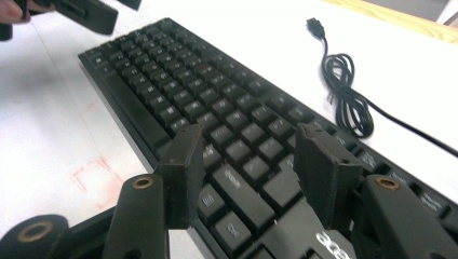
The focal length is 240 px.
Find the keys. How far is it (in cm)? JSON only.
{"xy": [251, 174], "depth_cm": 15.5}
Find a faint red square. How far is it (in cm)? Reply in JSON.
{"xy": [98, 179], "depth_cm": 18.2}
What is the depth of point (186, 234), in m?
0.153
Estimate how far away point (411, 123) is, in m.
0.208
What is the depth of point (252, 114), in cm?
18.9
